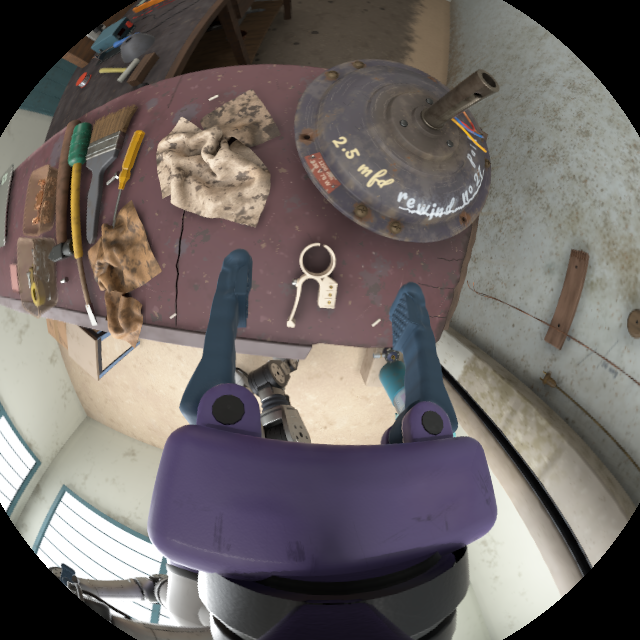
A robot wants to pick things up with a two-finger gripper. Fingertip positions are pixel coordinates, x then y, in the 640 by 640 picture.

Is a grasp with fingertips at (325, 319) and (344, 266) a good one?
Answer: Yes

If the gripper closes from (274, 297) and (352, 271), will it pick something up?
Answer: Yes

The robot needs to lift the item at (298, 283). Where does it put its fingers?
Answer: [[281, 288], [345, 298]]

